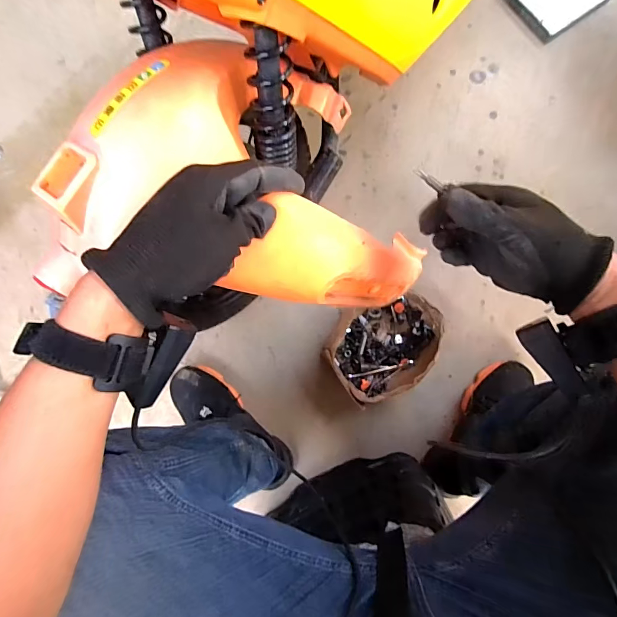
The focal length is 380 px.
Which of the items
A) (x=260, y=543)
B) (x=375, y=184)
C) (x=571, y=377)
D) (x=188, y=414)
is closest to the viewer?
(x=571, y=377)

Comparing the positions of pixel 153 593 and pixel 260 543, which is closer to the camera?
pixel 153 593

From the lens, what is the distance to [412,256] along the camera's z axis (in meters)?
0.440

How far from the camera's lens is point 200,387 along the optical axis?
669mm

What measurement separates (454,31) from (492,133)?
0.256m

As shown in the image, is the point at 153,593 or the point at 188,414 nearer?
the point at 153,593

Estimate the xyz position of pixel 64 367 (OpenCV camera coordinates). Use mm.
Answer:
(-136, 33, 212)

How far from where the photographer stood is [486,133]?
79.8 cm

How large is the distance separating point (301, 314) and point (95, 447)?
0.504 meters

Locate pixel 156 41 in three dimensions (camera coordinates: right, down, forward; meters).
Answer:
(-0.182, -0.320, 0.455)

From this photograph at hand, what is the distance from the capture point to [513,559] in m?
0.362

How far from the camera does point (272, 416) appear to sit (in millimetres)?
732

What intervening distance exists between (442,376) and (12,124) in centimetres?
104.0

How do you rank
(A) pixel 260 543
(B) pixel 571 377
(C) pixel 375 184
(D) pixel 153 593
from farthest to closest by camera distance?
(C) pixel 375 184 → (A) pixel 260 543 → (B) pixel 571 377 → (D) pixel 153 593

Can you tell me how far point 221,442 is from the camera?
20.49 inches

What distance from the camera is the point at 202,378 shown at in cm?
67.5

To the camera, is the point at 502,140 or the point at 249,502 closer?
the point at 249,502

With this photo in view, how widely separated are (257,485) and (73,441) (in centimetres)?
38.8

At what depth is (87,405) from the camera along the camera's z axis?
223 millimetres

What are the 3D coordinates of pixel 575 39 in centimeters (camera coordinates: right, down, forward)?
(58.1, -58.5, 82.4)

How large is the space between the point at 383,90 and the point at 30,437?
87.9 cm

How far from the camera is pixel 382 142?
0.801m

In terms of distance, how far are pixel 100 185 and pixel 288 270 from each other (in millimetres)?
206
